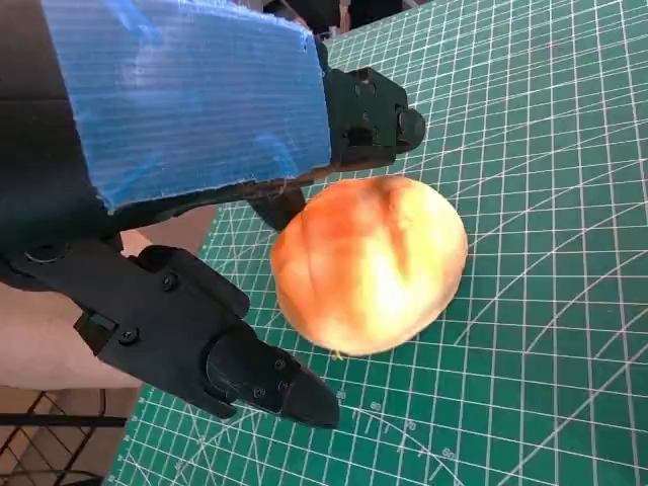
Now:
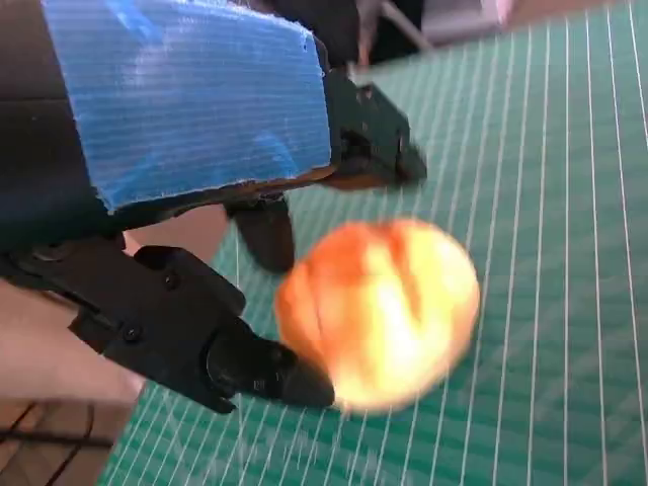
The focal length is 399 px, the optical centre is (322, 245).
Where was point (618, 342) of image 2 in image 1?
[602, 275]
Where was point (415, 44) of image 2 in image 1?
[399, 2]
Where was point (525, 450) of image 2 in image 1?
[518, 380]
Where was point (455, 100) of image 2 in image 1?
[439, 52]
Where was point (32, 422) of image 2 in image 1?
[48, 405]
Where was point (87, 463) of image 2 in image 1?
[105, 439]
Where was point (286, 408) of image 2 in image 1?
hidden
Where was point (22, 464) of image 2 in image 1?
[43, 444]
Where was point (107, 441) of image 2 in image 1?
[122, 418]
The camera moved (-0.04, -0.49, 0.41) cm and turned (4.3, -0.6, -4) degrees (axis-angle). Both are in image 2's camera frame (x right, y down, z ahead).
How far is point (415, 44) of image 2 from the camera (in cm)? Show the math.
In image 1: (399, 2)
Lens distortion: small
Without the rotation = (399, 2) rotated by (-4.3, 0.6, 4) degrees = (415, 47)
Shift in y = 47 - 44 = 3 px, too small to triangulate
Depth ≈ 125.5 cm
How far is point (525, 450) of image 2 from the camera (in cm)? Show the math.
In image 1: (518, 380)
Lens distortion: small
Without the rotation = (518, 380) rotated by (-4.3, 0.6, 4) degrees = (518, 429)
Shift in y = 429 - 450 = -21 px
Pixels from centre = 429 - 245 = 184 px
Depth = (focal length × move down - pixels from centre × move ahead) / shift = (399 × (-0.49) - 184 × 0.41) / (-21) = (-195.51 - 75.44) / (-21) = -270.95 / (-21) = 12.9 cm
